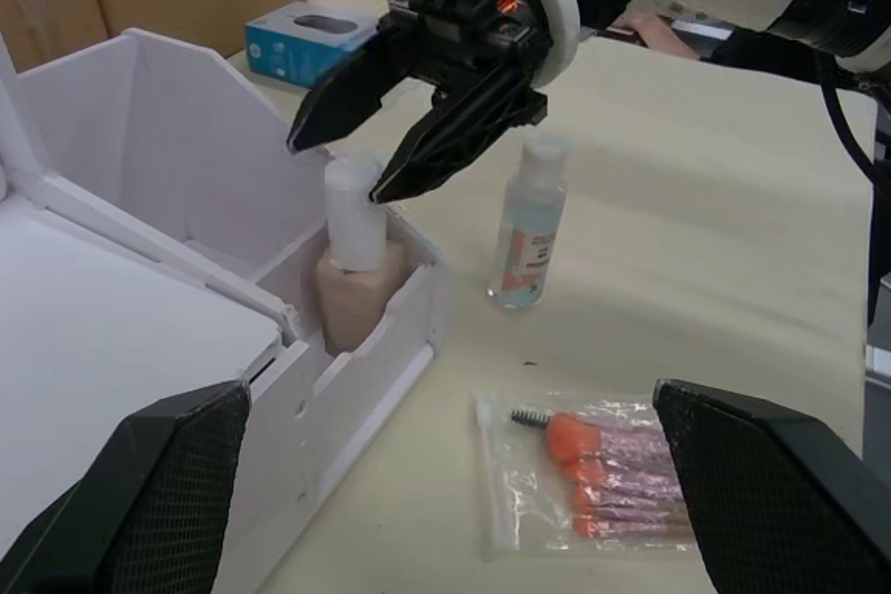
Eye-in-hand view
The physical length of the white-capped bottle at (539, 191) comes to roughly 10.4 cm.
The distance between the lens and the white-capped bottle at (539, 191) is 30.8 cm.
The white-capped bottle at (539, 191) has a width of 3.0 cm.
